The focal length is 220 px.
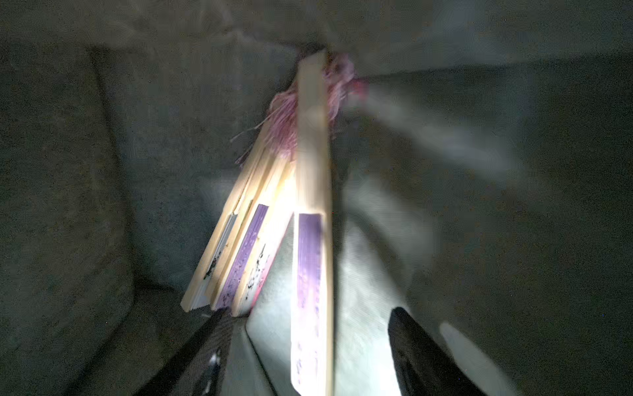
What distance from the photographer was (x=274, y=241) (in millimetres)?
189

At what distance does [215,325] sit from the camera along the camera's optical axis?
8.1 cm

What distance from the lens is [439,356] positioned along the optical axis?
6.7 centimetres

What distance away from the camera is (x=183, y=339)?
0.202m

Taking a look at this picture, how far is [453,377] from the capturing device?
0.060m

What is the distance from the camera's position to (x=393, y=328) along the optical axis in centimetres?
9.2

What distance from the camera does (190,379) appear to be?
0.213 ft

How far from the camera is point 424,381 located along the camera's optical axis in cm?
6.9

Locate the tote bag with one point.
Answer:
[85,172]

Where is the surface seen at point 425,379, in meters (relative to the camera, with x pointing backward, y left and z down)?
(-0.068, -0.035, 0.053)

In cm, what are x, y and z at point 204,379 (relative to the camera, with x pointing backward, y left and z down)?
(-7.8, 3.8, 6.0)
